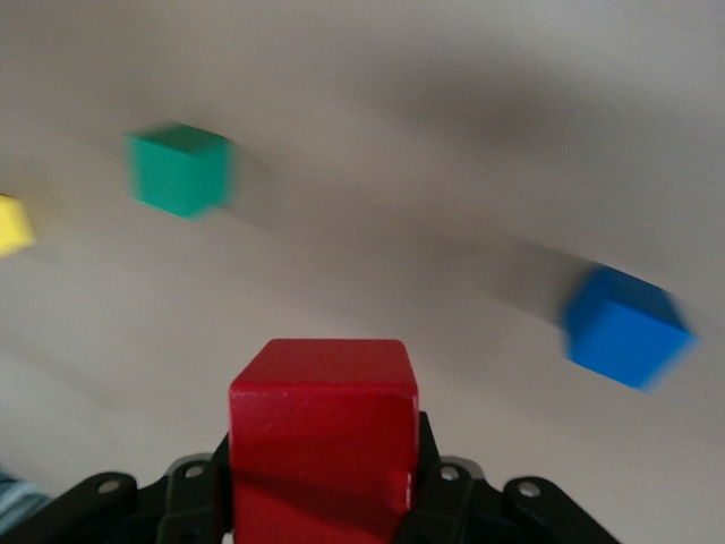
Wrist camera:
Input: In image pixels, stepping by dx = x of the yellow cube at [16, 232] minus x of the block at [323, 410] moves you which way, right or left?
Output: Left.
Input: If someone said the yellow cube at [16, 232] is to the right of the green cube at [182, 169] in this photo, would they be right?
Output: No.
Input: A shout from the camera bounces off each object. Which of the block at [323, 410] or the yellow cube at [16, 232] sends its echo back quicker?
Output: The block.
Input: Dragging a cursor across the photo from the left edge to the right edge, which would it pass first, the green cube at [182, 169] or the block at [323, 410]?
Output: The green cube.
